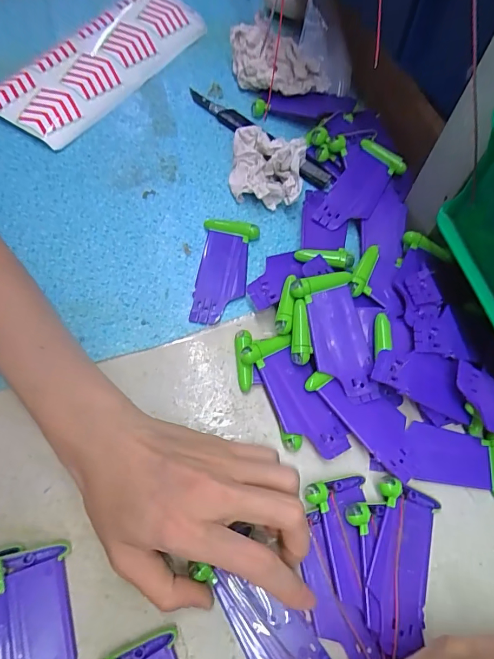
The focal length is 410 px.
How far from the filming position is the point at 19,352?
245 millimetres

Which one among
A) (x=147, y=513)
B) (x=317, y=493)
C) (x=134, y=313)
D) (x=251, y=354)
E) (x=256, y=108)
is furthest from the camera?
(x=256, y=108)

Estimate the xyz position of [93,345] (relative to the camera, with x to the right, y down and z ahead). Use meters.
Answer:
(-0.108, 0.012, 0.296)

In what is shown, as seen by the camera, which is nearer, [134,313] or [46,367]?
[46,367]

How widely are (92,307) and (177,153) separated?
0.529 feet

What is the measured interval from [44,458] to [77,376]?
6.3cm

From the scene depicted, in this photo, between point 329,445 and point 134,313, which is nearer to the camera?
point 329,445

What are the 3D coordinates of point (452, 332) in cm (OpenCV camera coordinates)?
(14.2, 0.3, 27.4)

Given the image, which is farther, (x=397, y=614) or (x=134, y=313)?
(x=134, y=313)

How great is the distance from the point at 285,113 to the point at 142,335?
0.812ft

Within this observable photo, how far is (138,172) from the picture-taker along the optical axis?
36.3 centimetres

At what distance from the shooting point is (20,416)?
274 millimetres

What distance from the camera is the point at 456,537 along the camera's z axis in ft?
0.811

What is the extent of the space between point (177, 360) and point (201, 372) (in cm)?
1.9

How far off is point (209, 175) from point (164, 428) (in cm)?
22.4

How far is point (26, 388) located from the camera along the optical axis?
24.1 centimetres

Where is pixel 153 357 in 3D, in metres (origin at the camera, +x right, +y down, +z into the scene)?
(-0.066, 0.020, 0.294)

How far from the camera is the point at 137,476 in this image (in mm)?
219

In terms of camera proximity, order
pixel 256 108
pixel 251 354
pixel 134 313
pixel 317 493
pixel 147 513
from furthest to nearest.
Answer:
pixel 256 108 > pixel 134 313 > pixel 251 354 > pixel 317 493 > pixel 147 513

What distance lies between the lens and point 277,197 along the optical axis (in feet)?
1.115

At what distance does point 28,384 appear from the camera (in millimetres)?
241

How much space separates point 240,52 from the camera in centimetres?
38.6

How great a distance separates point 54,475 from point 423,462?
9.38 inches
